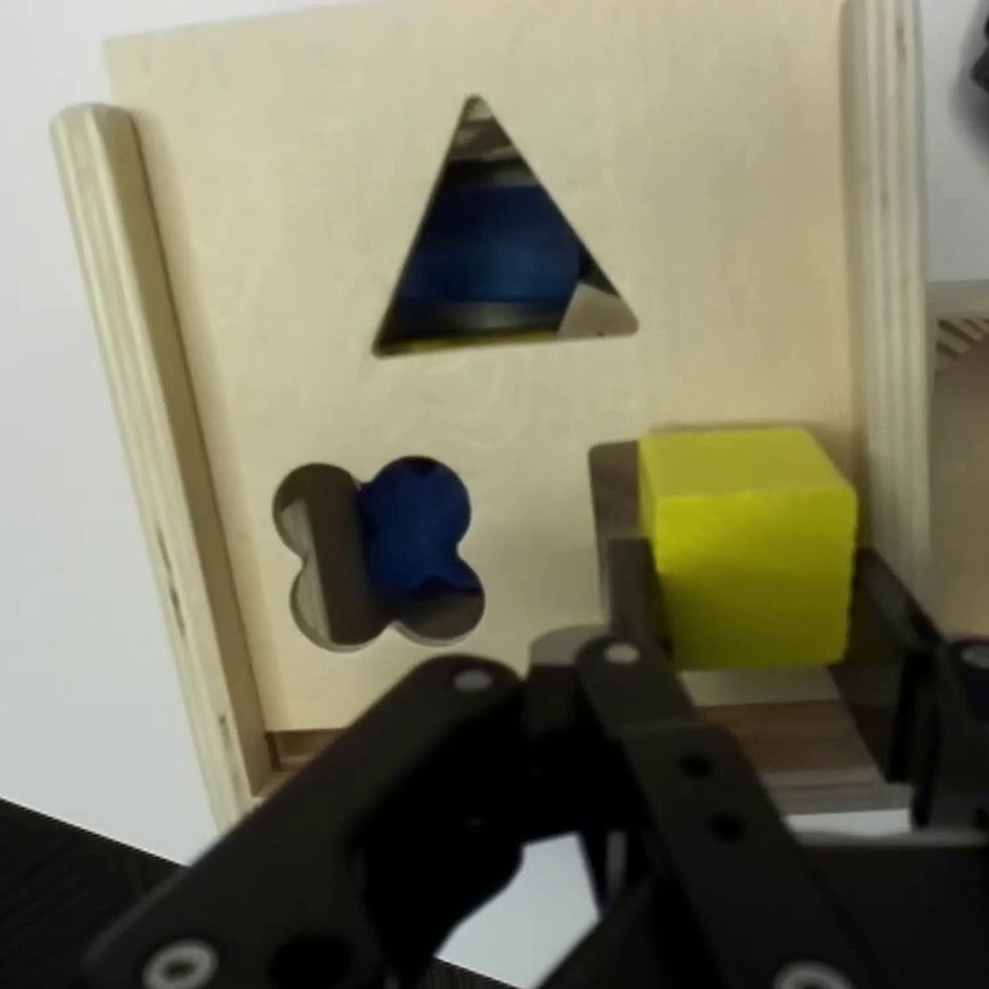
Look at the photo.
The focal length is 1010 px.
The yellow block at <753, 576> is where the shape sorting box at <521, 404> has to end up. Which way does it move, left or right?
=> right
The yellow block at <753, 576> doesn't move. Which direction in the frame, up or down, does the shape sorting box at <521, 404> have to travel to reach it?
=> down
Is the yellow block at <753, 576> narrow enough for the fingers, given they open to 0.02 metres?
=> no
